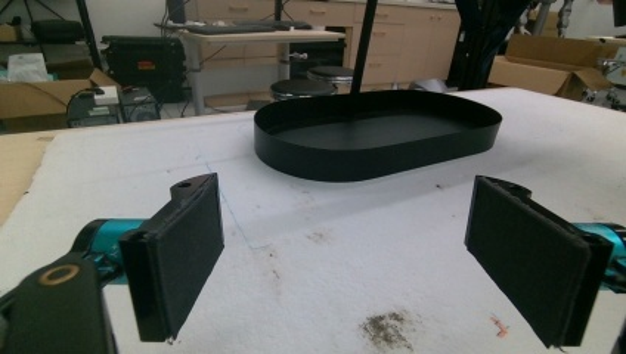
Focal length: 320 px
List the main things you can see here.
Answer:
gripper fingers, black tray, white table, stools, cabinets, cardboard boxes, black case
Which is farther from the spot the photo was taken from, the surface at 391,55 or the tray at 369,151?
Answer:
The surface at 391,55.
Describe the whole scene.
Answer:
Two black gripper pads with teal parts are spread apart over a white work surface that has some dark smudges. A black oval tray with a raised rim sits further back on the surface. Behind it is a cluttered room with cabinets, stools, a table and cardboard boxes.
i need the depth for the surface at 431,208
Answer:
Around 9.7 inches.
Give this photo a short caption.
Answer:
Open gripper facing a black tray
